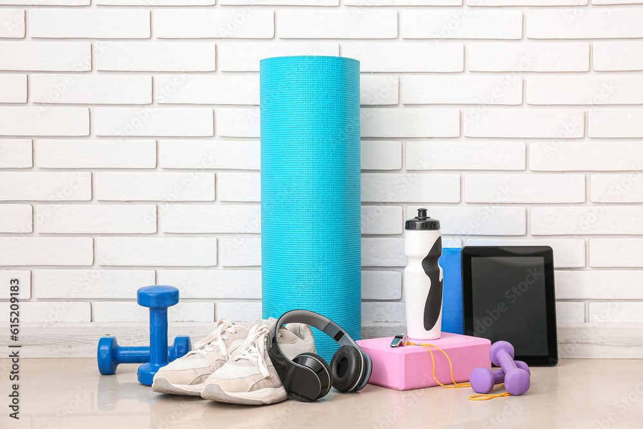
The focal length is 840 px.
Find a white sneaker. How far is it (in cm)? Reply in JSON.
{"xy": [256, 367], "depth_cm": 145.4}
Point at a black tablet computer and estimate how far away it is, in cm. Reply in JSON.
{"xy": [511, 298], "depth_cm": 173.4}
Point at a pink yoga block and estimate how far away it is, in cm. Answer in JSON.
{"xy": [420, 364], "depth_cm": 152.7}
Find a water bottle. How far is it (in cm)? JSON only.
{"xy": [423, 278], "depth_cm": 157.9}
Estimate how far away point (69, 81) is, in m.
1.806
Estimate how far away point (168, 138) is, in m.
1.812
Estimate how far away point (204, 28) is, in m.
1.803
